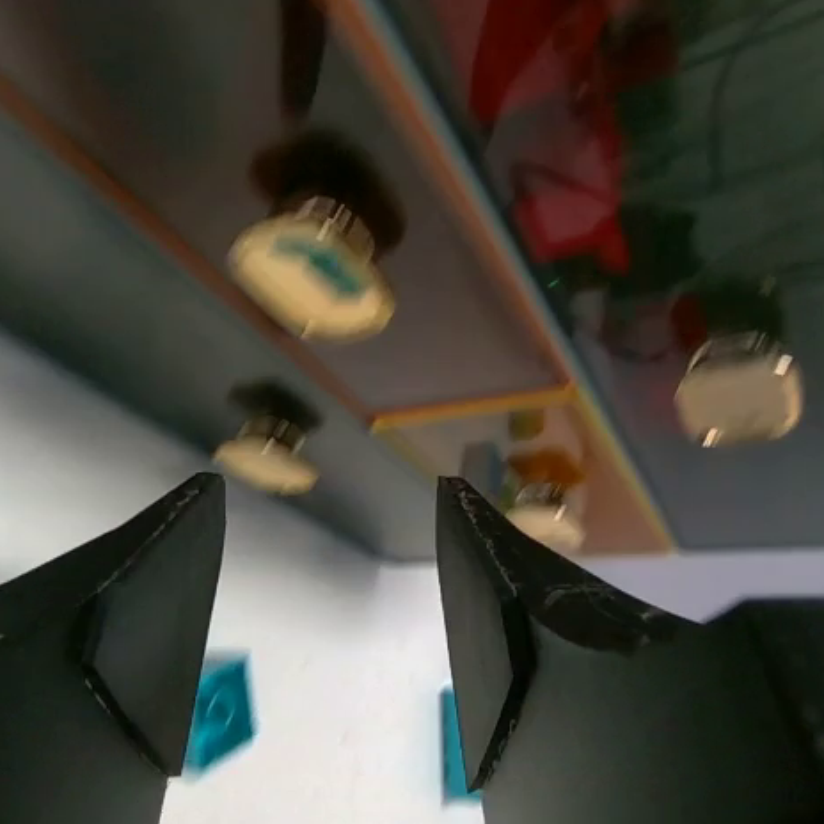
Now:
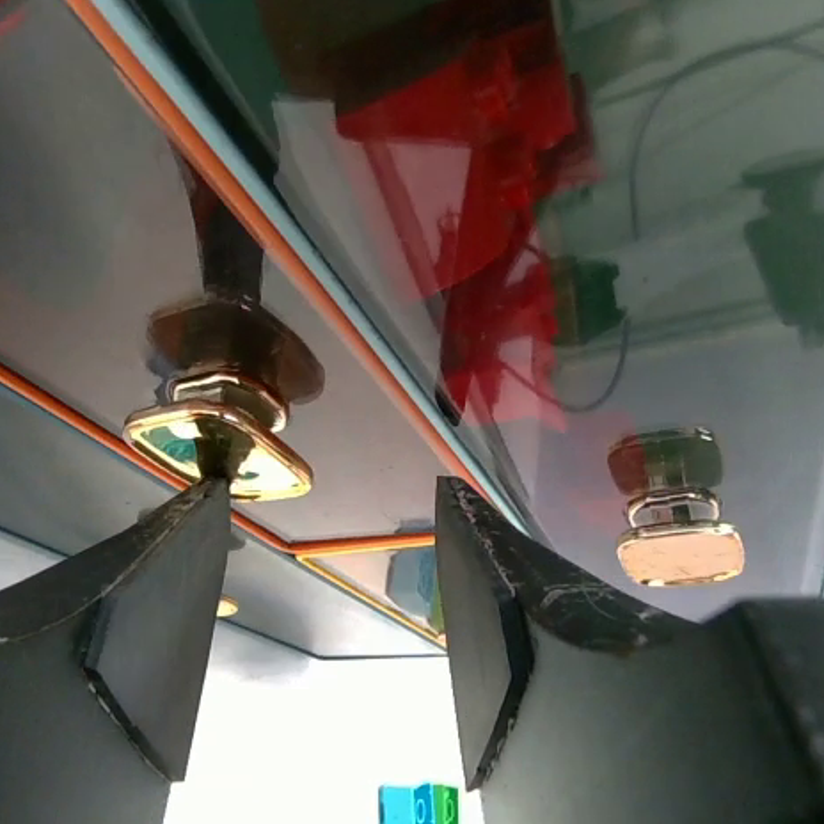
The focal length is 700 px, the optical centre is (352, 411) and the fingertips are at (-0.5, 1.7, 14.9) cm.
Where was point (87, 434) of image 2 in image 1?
[196, 280]
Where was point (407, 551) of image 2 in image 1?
[483, 421]
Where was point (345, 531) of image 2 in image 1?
[422, 394]
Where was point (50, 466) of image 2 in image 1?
[163, 313]
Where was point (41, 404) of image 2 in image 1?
[162, 243]
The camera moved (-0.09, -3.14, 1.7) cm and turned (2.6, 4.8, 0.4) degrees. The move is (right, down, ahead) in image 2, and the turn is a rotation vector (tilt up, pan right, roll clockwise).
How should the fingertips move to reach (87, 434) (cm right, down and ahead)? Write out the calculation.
In image 1: (196, 280)
Lens distortion: small
Without the rotation = (196, 280) rotated by (-2.6, -4.8, -0.4) degrees = (134, 311)
Disparity in y = 311 - 434 = -123 px
Pixels from centre = 311 - 411 = -100 px
Depth = (focal length * move down - pixels from centre * move ahead) / disparity = (700 * (-3.14) - (-100) * 1.7) / (-123) = (-2198 - (-170)) / (-123) = -2028 / (-123) = 16.5 cm
Right of the camera = (x - centre x) * depth / focal length = (87 - 352) * 16.5 / 700 = -6.2 cm
Down from the camera = (y - centre y) * depth / focal length = (434 - 411) * 16.5 / 700 = 0.5 cm
Offset = (right, down, depth) - fingertips = (-6.2, 0.5, 16.5) - (-0.5, 1.7, 14.9) = (-5.7, -1.2, 1.6) cm
Between the fingers? no
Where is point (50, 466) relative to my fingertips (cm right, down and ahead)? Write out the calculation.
In image 1: (163, 313)
Lens distortion: small
Without the rotation = (163, 313) rotated by (-2.6, -4.8, -0.4) degrees = (99, 345)
Disparity in y = 345 - 466 = -121 px
Pixels from centre = 345 - 411 = -66 px
Depth = (focal length * move down - pixels from centre * move ahead) / disparity = (700 * (-3.14) - (-66) * 1.7) / (-121) = (-2198 - (-112.2)) / (-121) = -2085.8 / (-121) = 17.2 cm
Right of the camera = (x - centre x) * depth / focal length = (50 - 352) * 17.2 / 700 = -7.4 cm
Down from the camera = (y - centre y) * depth / focal length = (466 - 411) * 17.2 / 700 = 1.4 cm
Offset = (right, down, depth) - fingertips = (-7.4, 1.4, 17.2) - (-0.5, 1.7, 14.9) = (-6.9, -0.3, 2.3) cm
Between the fingers? no
